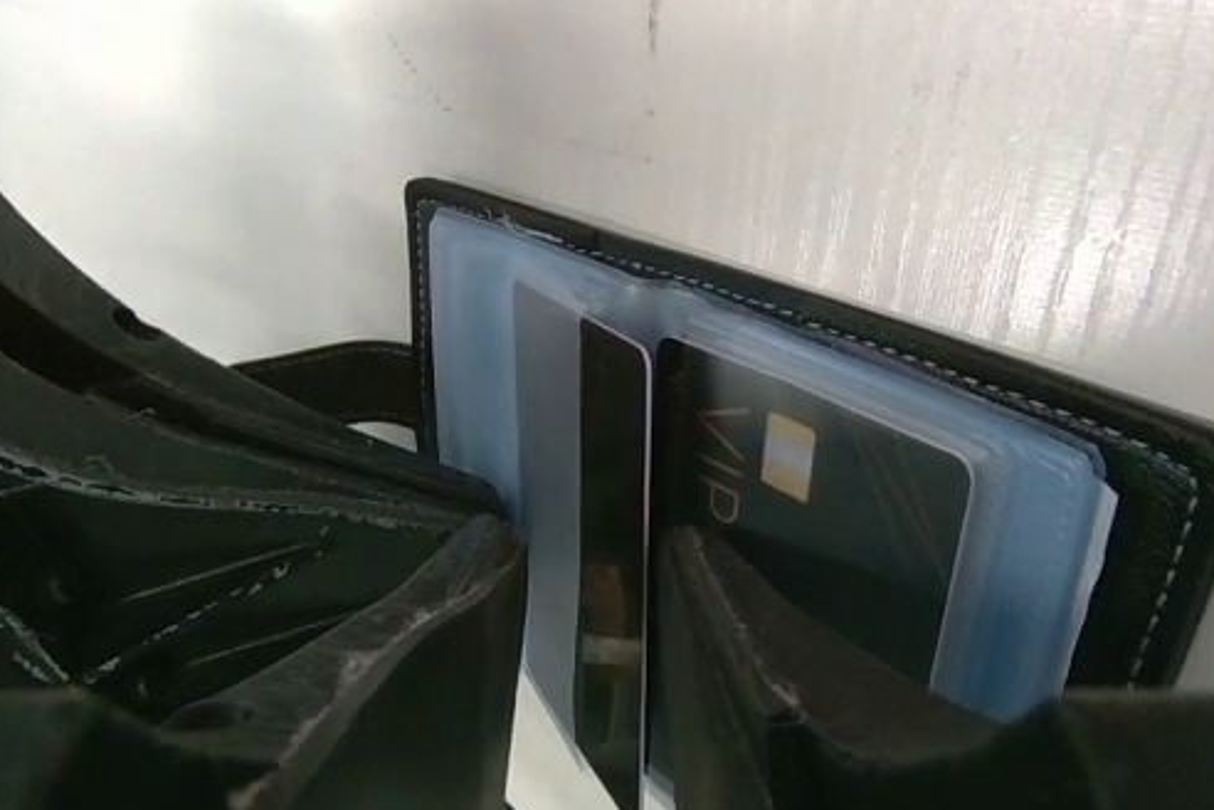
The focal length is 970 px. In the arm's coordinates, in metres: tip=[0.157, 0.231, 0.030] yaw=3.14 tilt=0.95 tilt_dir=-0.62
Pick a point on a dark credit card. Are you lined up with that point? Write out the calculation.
Dark credit card: at (837, 502)
Spot straight below the gripper: (647, 518)
Offset right in the image ≈ 0.032 m
Offset up in the image ≈ 0.013 m
Image right, in the arm's axes = (cos(yaw), sin(yaw)) = (cos(3.14), sin(3.14)) = (-1.000, 0.002)
Image up, in the arm's axes = (-sin(yaw), cos(yaw)) = (-0.002, -1.000)
Move = offset right · image right + offset up · image up = 0.032 · (-1.000, 0.002) + 0.013 · (-0.002, -1.000) = (-0.032, -0.013) m
Goal = tip + move = (0.157, 0.231) + (-0.032, -0.013) = (0.125, 0.218) m
Distance to move = √((-0.032)² + (-0.013)²) = 0.035 m
Lined up (within 0.02 m)? 0.035 ≥ 0.02, so no
